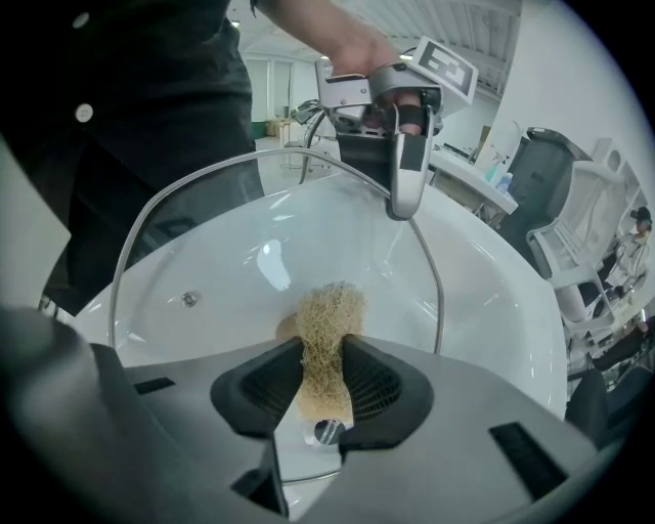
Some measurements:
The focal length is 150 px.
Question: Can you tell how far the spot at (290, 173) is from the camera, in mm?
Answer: Somewhere near 1937mm.

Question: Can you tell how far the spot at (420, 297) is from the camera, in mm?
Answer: Somewhere near 198mm.

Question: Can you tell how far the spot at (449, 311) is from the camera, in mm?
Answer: Somewhere near 174mm.

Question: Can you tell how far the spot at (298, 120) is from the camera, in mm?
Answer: Somewhere near 1451mm.

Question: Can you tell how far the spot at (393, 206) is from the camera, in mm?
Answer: Somewhere near 132mm.

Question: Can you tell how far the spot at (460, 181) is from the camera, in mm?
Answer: Somewhere near 520mm.

